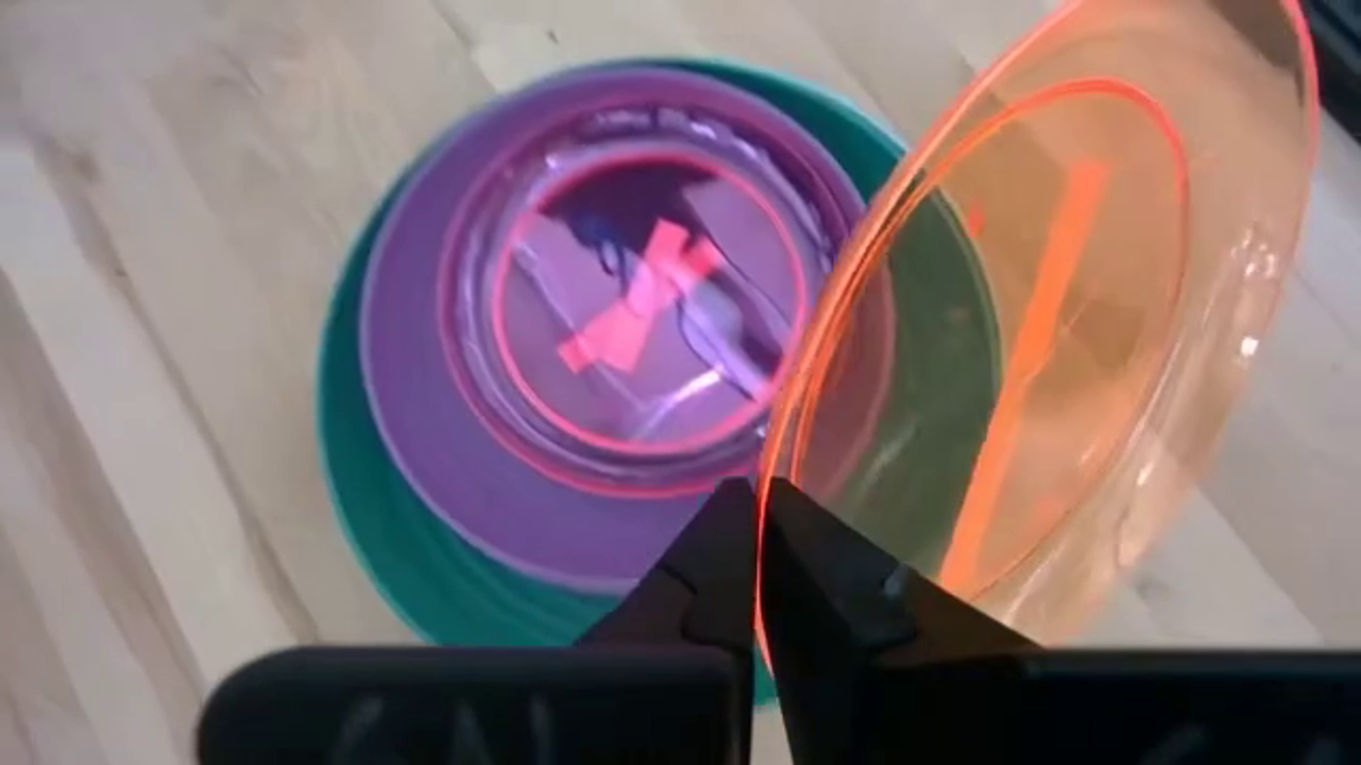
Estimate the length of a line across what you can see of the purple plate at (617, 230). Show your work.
Real size ≈ 19.3 cm
Edges: (481, 549), (684, 74)
Size in the image = √((684 − 481)² + (549 − 74)²) = 517 px
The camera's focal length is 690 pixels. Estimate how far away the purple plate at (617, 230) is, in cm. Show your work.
Distance = focal length × real size / size in the image = 690 × 19.3 / 517 = 25.8 cm
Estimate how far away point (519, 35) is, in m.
0.329
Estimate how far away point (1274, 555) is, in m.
0.267
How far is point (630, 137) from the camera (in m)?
0.280
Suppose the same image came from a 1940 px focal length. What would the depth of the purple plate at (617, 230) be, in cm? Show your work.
Distance = focal length × real size / size in the image = 1940 × 19.3 / 517 = 72.4 cm
